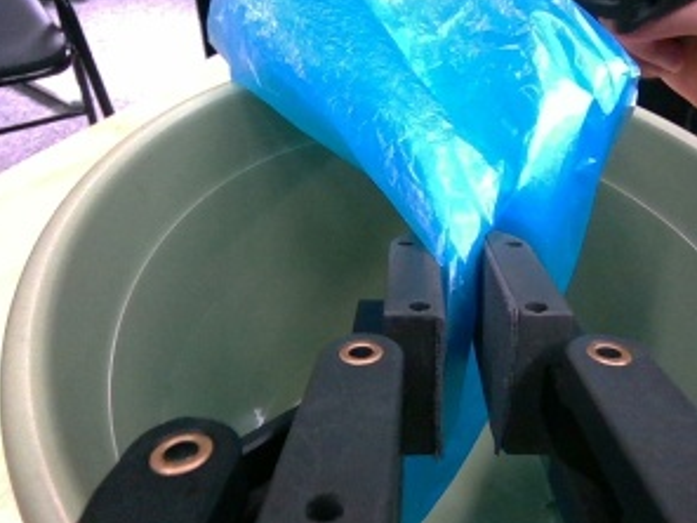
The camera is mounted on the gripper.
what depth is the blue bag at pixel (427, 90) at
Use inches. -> 4.9 in
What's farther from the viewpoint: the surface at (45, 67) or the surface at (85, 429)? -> the surface at (45, 67)
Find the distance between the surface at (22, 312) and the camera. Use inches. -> 4.6 in
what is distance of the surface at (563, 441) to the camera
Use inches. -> 2.6 in
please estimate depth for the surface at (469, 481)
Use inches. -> 10.9 in
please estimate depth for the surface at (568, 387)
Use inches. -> 2.5 in
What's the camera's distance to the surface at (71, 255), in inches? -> 5.2 in
